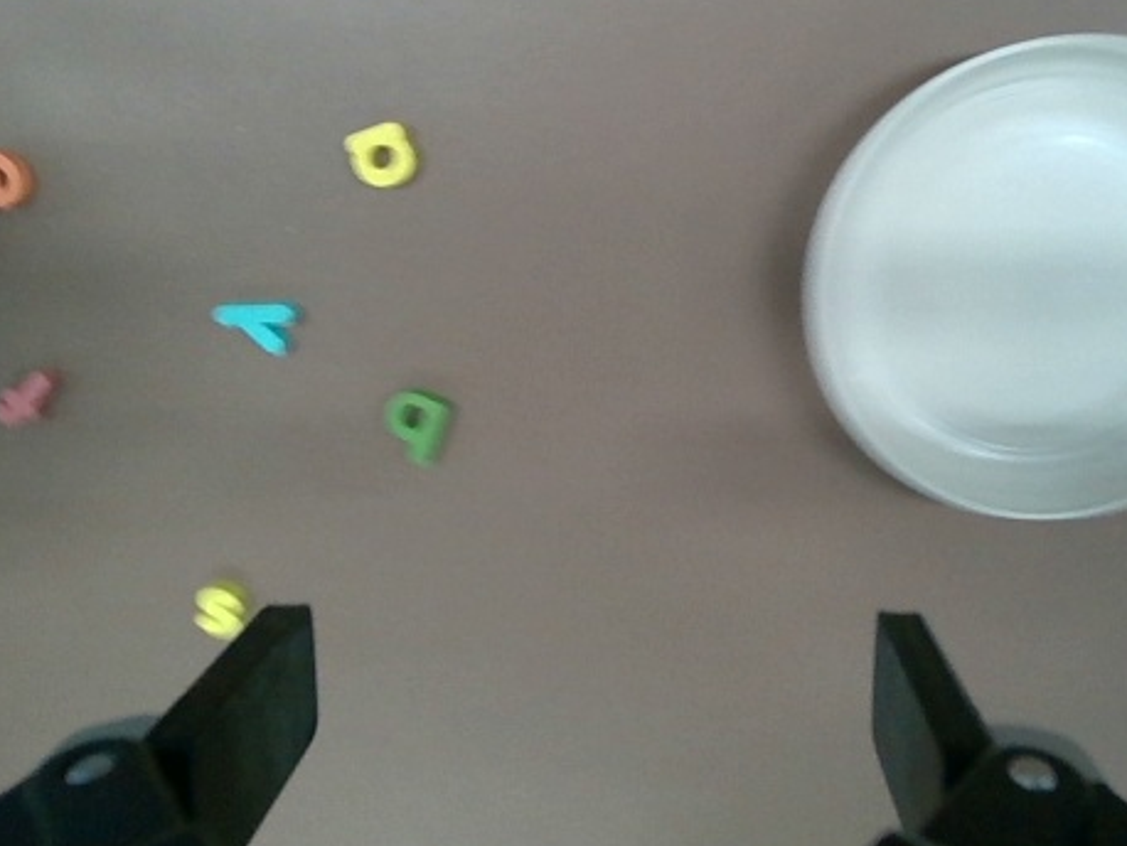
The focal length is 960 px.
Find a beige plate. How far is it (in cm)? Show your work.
Position in the image: (1066, 276)
Edge pixels: (1066, 35), (1066, 517)
Span in pixels = 517 - 35 = 482 px
Physical span: about 19.9 cm
Depth = focal length * physical span / span in pixels = 960 * 19.9 / 482 = 39.6 cm
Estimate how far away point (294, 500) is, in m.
0.449
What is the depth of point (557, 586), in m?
0.450
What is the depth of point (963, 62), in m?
0.359
